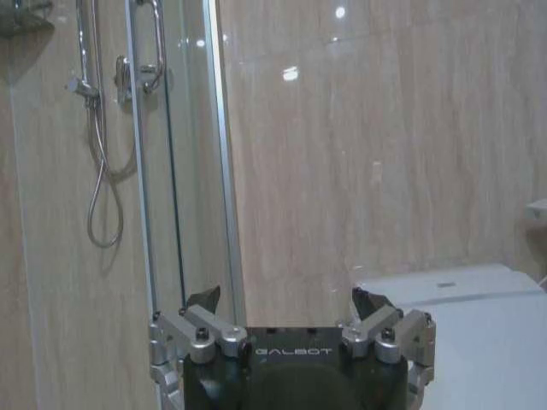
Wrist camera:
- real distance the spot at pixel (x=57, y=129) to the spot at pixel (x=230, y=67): 0.732 metres.
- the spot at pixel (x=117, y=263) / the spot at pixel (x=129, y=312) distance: 0.146 metres.
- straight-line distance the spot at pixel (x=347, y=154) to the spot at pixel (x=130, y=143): 0.805 metres.
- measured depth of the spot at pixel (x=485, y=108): 0.877 metres.
